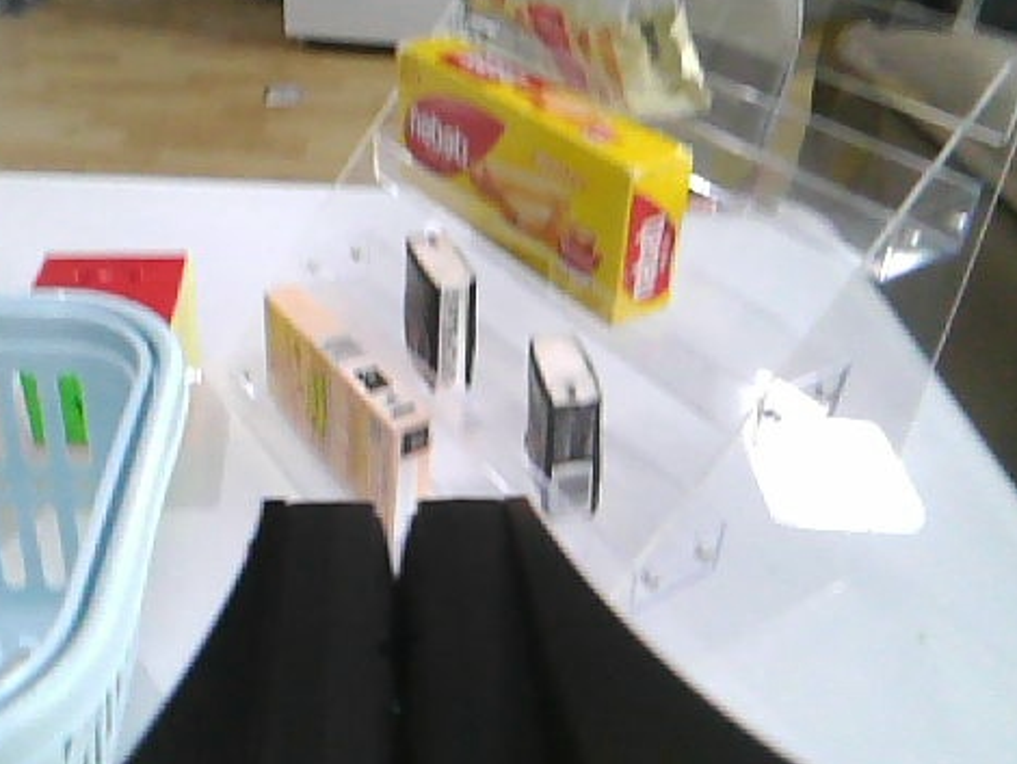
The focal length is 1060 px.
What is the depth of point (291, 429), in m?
0.664
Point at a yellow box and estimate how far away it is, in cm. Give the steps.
Location: (559, 176)
Endpoints: (501, 244), (573, 91)
Size in pixels = sqrt((573 - 501)**2 + (244 - 91)**2) = 169 px
True size ~ 8.8 cm
Depth = focal length * true size / size in pixels = 1060 * 8.8 / 169 = 55.2 cm
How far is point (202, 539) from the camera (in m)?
0.587
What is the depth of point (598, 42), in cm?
51.6
